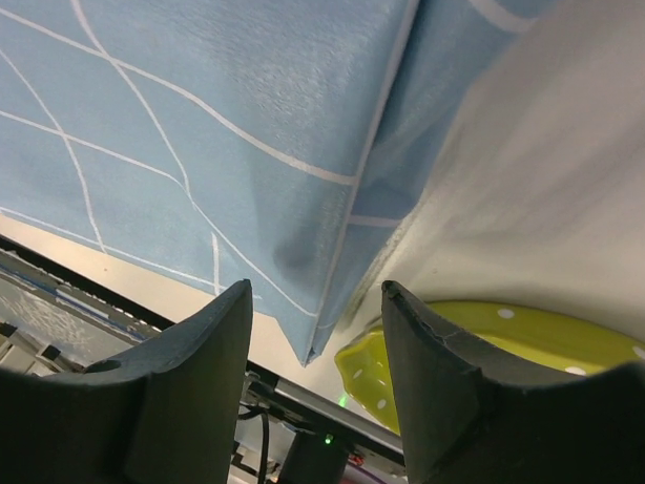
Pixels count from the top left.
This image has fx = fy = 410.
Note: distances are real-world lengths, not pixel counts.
The segment joining the spot at column 328, row 461 and the spot at column 350, row 465 has a length of 13.5 centimeters.
The direct distance between the spot at column 60, row 83 and the spot at column 539, row 247 works out to 20.6 centimeters.
From the viewpoint of this photo, the spot at column 610, row 205 is 11.9 centimeters away.
The spot at column 350, row 465 is at a depth of 52.7 centimeters.
